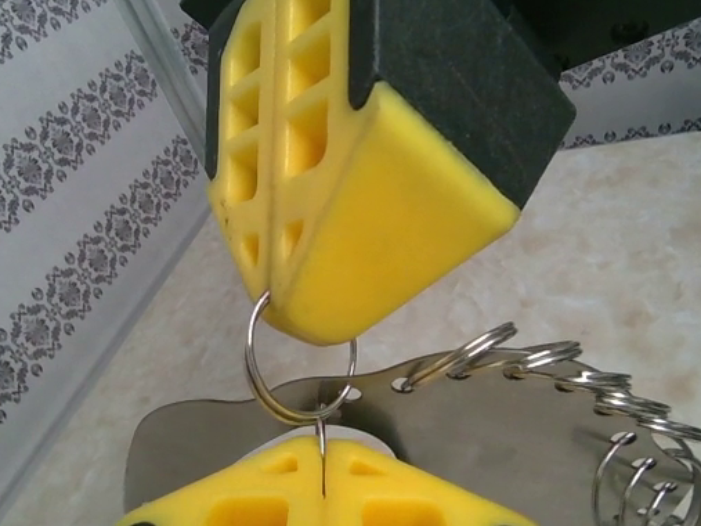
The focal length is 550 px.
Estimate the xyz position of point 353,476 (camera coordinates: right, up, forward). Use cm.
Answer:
(0.0, -3.1, 7.7)

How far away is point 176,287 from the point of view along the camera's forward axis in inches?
26.86

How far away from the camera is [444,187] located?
8.1 cm

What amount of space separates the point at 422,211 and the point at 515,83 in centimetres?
3.0

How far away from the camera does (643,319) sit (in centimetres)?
43.7

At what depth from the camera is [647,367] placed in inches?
15.88

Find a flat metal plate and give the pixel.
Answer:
[469,447]

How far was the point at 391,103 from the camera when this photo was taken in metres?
0.073

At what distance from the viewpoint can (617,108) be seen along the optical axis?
0.676 metres

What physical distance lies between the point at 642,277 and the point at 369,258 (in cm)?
45.5

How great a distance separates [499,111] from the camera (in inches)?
3.52

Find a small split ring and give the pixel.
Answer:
(300, 374)

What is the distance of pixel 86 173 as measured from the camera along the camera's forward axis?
650 mm

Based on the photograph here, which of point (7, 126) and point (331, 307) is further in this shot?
point (7, 126)

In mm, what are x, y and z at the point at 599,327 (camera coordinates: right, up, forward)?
(199, -51, 444)

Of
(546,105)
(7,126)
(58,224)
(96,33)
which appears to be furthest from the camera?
(96,33)

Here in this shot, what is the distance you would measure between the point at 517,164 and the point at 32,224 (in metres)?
0.615

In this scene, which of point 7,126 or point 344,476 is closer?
point 344,476
